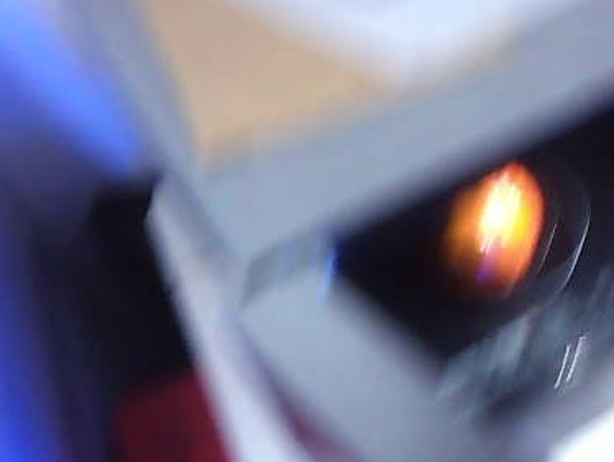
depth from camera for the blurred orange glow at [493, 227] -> About 46.8 cm.
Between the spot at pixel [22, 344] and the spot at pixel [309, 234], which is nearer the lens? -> The spot at pixel [309, 234] is nearer the lens.
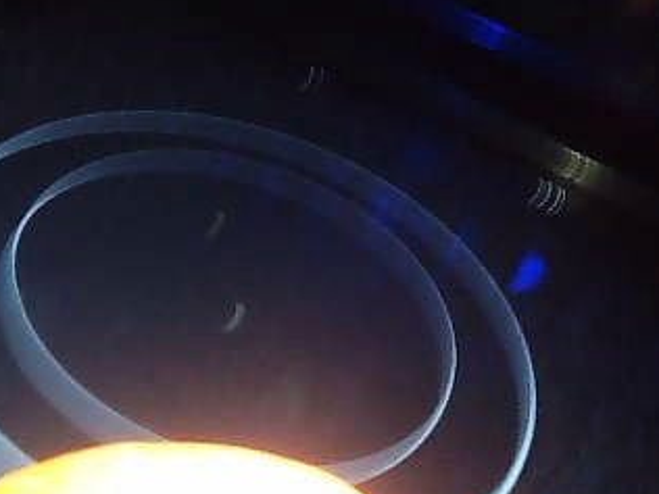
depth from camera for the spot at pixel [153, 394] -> About 21.7 cm.
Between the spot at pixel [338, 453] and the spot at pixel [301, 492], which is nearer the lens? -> The spot at pixel [301, 492] is nearer the lens.
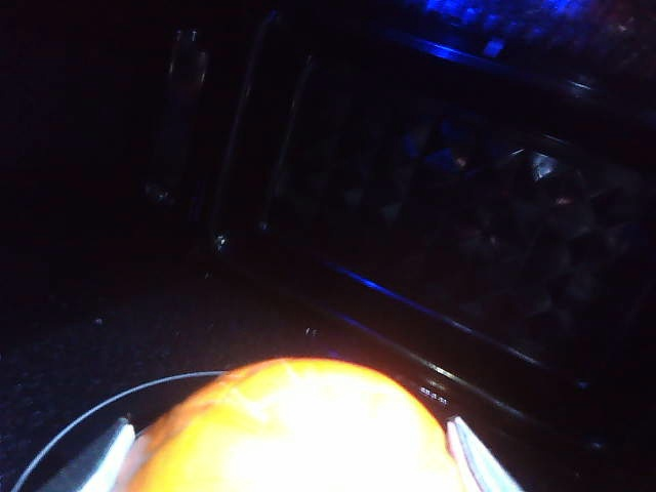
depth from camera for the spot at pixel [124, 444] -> About 9.0 cm.
